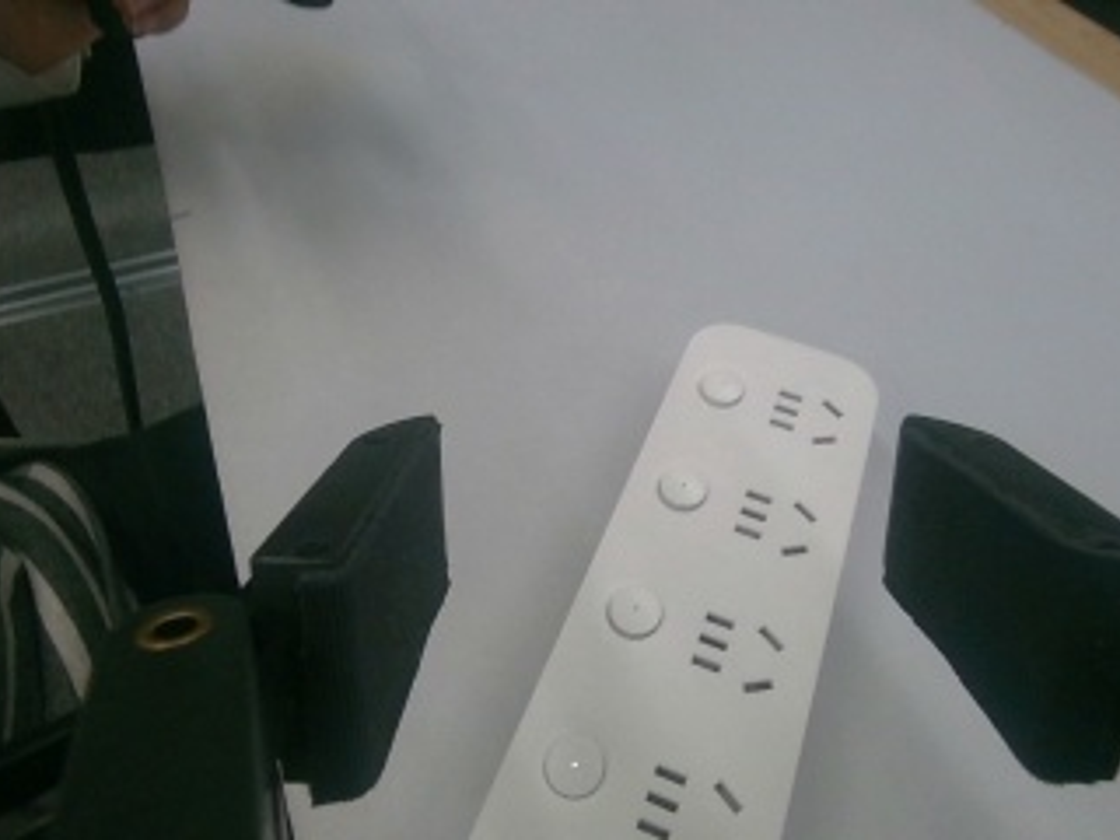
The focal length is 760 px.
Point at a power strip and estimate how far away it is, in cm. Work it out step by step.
Pixel: (652, 754)
Endpoints: (590, 570), (816, 664)
Apparent size = √((816 - 590)² + (664 - 570)²) = 245 px
Physical size ≈ 6.5 cm
Distance from the camera = focal length × physical size / apparent size = 760 × 6.5 / 245 = 20.2 cm
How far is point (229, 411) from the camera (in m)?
0.277
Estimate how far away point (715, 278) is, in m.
0.334
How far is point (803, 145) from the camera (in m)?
0.400
